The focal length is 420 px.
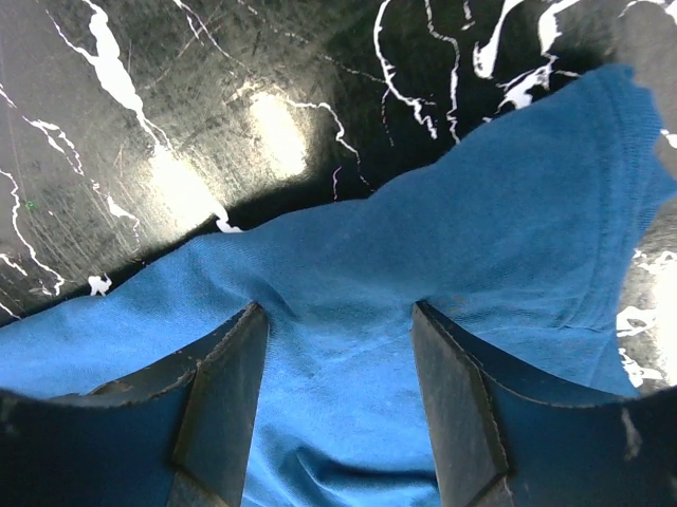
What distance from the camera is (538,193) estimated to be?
0.374 ft

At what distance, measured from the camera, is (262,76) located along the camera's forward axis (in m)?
0.12

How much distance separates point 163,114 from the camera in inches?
5.24

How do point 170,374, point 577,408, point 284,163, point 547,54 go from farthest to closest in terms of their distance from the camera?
point 284,163 > point 547,54 > point 170,374 > point 577,408

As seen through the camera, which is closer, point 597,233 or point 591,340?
point 597,233

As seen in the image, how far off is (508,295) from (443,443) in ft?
0.17

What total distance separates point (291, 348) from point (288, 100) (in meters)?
0.09

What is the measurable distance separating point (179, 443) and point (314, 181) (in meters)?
0.09

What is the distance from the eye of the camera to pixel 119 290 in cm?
17.3

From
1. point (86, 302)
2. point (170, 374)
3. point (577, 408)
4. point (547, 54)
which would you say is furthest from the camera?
point (86, 302)

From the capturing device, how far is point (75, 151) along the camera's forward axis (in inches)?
5.75

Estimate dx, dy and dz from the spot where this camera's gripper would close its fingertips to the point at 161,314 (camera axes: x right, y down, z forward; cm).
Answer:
(-7.1, 0.3, 1.7)

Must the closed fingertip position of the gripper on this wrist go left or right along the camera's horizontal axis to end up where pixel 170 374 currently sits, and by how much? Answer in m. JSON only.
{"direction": "left", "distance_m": 0.033}

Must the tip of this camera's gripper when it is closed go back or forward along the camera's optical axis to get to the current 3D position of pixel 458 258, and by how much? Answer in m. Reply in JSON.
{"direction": "back", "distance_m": 0.024}

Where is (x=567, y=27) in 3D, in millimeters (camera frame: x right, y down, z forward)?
(57, -58, 103)

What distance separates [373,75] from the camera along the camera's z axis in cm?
11.6

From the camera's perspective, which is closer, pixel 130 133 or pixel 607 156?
pixel 607 156

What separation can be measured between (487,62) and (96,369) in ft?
0.70

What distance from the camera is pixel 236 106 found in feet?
0.42

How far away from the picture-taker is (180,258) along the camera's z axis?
15.9 cm

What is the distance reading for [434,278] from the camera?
130 millimetres

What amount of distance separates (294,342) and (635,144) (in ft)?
0.41

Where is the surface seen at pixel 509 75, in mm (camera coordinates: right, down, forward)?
(45, -50, 111)

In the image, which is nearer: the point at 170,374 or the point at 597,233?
the point at 170,374

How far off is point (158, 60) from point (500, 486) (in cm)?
13.9

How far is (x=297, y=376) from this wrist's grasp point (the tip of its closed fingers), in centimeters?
4.2

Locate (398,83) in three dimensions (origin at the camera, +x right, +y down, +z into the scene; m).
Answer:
(0.016, -0.049, 0.117)
